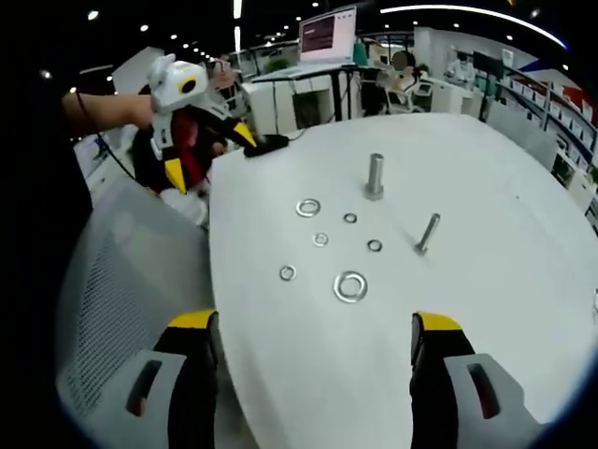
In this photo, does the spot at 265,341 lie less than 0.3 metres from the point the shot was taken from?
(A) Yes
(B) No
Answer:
(A) Yes
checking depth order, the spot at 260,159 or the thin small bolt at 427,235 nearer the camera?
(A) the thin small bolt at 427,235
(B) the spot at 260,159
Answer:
(A) the thin small bolt at 427,235
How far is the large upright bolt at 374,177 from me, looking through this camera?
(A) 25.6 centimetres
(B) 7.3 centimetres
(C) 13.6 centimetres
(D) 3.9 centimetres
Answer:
(A) 25.6 centimetres
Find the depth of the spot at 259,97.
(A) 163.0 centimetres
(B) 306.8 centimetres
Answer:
(A) 163.0 centimetres
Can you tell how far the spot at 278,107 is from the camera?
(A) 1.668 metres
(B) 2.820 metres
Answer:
(A) 1.668 metres
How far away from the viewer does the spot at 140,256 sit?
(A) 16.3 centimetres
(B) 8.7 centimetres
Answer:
(A) 16.3 centimetres
